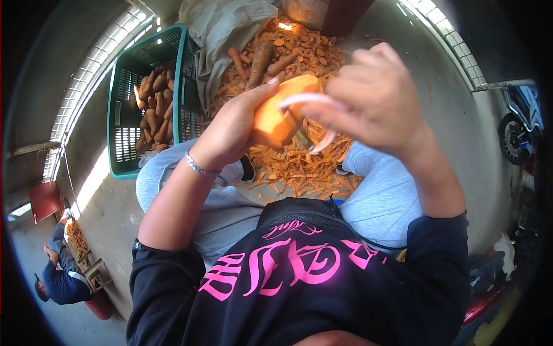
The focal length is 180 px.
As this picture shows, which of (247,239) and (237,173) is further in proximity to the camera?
(237,173)

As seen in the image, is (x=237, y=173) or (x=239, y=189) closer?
(x=237, y=173)

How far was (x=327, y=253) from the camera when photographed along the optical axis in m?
0.207

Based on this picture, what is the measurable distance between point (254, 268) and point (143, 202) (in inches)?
9.54

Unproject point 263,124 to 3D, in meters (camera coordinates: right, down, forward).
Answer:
(-0.015, -0.051, 0.179)

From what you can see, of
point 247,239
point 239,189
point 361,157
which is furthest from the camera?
point 239,189

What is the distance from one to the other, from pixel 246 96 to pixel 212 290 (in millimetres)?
222

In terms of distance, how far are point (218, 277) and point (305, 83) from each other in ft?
0.882

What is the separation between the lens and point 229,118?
0.163 meters

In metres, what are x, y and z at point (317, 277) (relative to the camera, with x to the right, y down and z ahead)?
(0.048, 0.125, 0.183)

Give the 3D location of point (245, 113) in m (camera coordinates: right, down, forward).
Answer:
(-0.031, -0.060, 0.166)

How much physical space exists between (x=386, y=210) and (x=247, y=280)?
0.292m

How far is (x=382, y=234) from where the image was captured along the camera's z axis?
0.305 m

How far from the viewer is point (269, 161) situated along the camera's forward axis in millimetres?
684

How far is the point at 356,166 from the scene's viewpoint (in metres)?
0.562

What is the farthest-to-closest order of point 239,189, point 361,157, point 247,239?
1. point 239,189
2. point 361,157
3. point 247,239

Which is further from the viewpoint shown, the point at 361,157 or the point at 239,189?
the point at 239,189

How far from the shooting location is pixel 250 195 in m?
0.755

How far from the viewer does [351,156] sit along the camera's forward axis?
58.0 centimetres

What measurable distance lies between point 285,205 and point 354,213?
6.39 inches

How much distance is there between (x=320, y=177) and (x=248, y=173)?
0.957 ft

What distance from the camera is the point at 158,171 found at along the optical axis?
0.891ft

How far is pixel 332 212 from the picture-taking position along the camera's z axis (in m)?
0.332
